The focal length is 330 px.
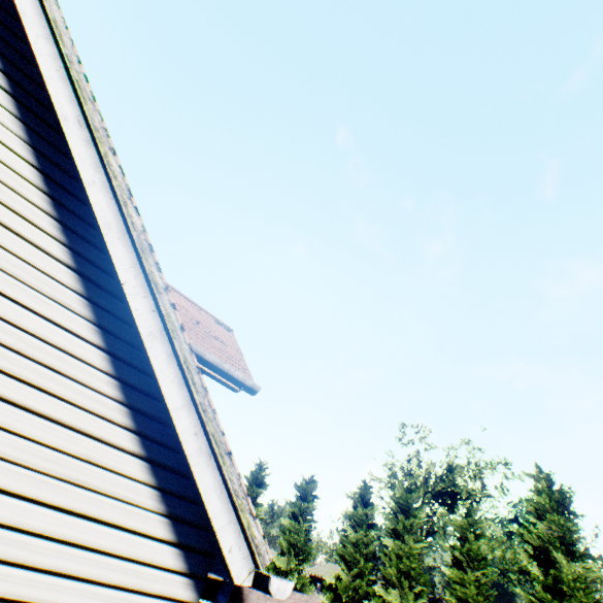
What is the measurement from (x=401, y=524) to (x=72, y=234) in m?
32.7

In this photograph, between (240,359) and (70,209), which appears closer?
(70,209)

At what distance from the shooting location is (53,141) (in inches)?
123

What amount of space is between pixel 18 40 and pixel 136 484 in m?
4.35

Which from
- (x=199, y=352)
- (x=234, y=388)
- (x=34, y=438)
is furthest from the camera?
(x=234, y=388)

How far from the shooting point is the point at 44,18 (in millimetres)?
3038

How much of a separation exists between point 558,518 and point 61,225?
31.0 meters

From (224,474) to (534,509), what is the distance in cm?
2935

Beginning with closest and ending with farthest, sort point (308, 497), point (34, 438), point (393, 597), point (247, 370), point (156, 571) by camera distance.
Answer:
point (34, 438)
point (156, 571)
point (247, 370)
point (393, 597)
point (308, 497)

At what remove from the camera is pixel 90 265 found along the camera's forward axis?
9.88 ft

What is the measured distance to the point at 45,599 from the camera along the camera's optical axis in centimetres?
216

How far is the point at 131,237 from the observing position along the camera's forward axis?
114 inches

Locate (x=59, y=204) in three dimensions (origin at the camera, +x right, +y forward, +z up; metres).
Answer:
(-2.22, 2.99, 0.89)

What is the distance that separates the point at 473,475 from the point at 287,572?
21.7m

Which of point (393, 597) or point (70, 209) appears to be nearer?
point (70, 209)

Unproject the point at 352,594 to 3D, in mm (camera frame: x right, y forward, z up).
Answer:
(4057, 26874, -23842)

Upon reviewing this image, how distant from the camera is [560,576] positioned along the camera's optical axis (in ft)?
65.9

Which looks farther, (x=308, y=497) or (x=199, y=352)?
(x=308, y=497)

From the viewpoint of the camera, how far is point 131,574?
2509mm

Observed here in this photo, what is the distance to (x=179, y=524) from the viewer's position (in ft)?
9.35

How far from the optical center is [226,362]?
4.96 meters

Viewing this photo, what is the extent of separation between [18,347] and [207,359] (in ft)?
7.57

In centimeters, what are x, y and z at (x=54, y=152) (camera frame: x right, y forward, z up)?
(-236, 311, 142)
